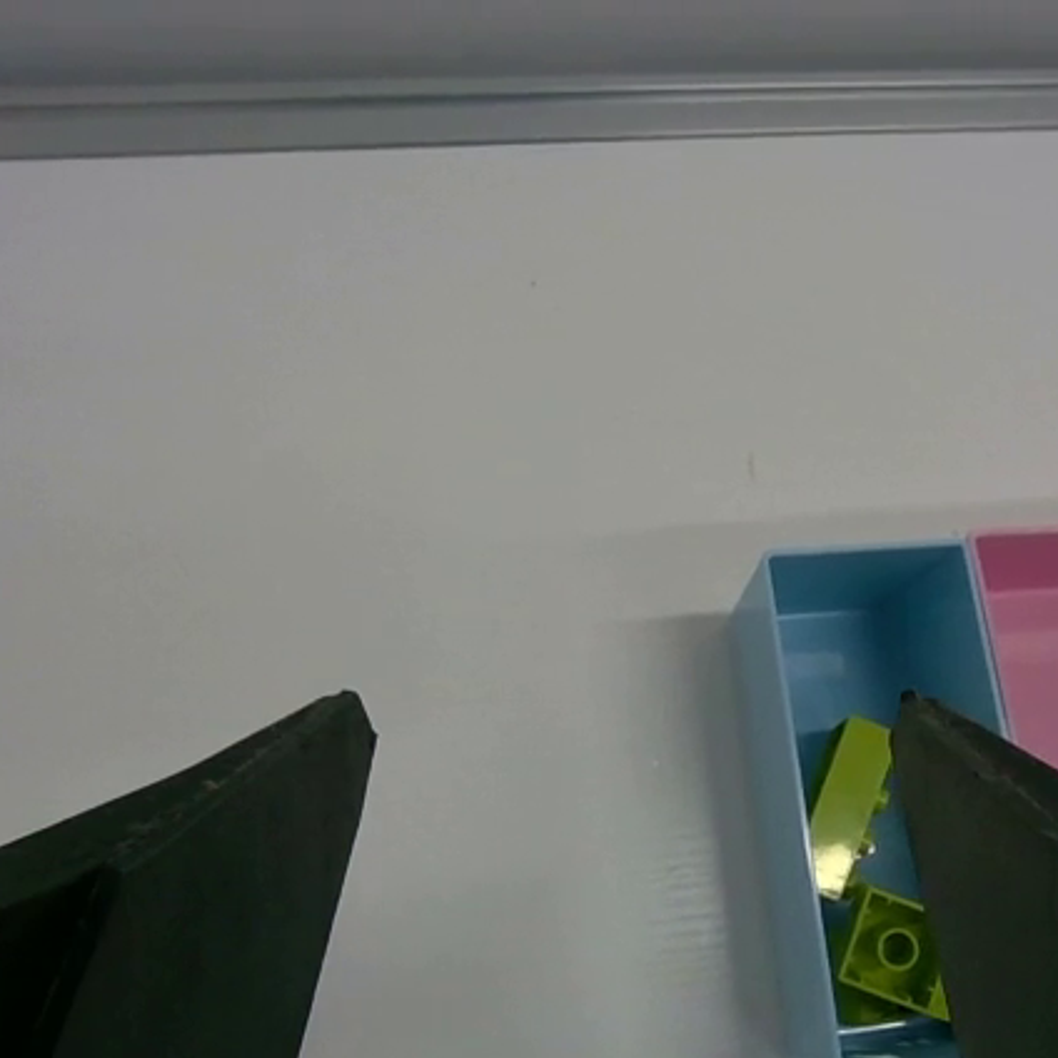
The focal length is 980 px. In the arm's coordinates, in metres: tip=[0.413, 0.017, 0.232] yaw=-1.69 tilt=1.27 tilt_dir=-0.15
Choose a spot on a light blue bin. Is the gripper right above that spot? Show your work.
Light blue bin: at (842, 630)
Spot straight below the gripper: (588, 886)
Offset right in the image ≈ 0.099 m
Offset up in the image ≈ 0.099 m
Image right, in the arm's axes = (cos(yaw), sin(yaw)) = (cos(-1.69), sin(-1.69)) = (-0.119, -0.993)
Image up, in the arm's axes = (-sin(yaw), cos(yaw)) = (0.993, -0.119)
Move = offset right × image right + offset up × image up = 0.099 × (-0.119, -0.993) + 0.099 × (0.993, -0.119) = (0.087, -0.110) m
Goal = tip + move = (0.413, 0.017) + (0.087, -0.110) = (0.500, -0.093) m
Length of the move = √(0.087² + (-0.110)²) = 0.140 m
Lined up (within 0.02 m)? 0.140 ≥ 0.02, so no
